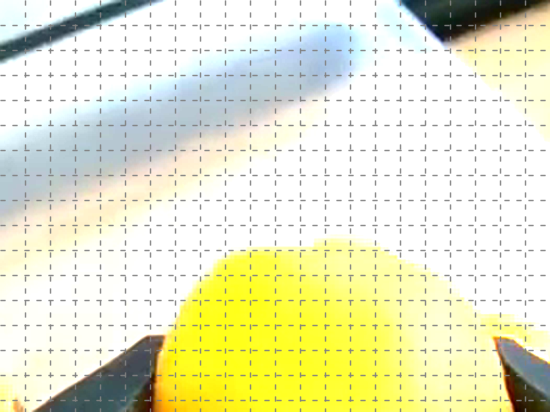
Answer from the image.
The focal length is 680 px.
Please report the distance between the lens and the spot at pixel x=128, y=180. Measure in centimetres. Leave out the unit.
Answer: 26.9
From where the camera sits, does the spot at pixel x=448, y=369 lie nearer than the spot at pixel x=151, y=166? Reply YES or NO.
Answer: YES
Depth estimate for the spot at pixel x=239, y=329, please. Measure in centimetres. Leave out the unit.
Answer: 8.5
